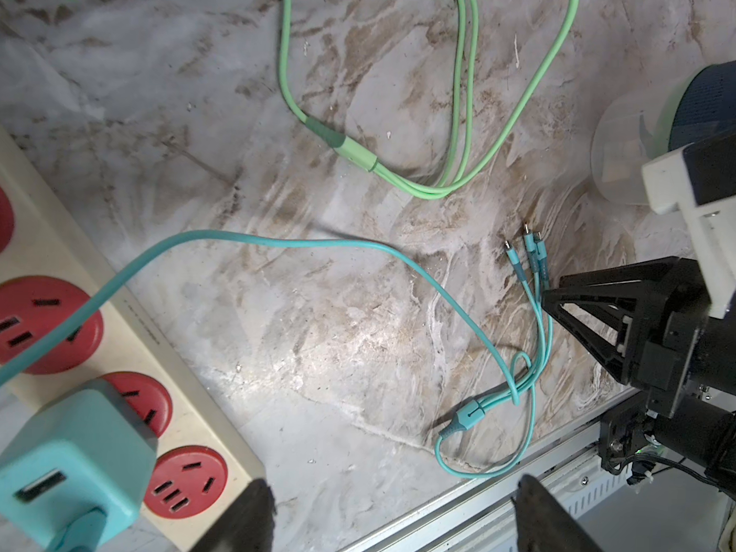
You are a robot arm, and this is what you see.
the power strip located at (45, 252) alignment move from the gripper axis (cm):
13.1 left and 4.2 up
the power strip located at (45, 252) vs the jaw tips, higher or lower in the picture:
higher
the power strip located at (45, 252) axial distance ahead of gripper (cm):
6.2
